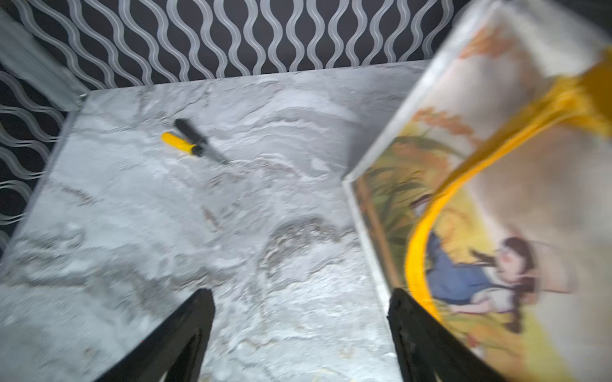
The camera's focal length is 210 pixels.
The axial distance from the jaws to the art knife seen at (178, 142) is 292 millimetres.
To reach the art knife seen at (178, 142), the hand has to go left.
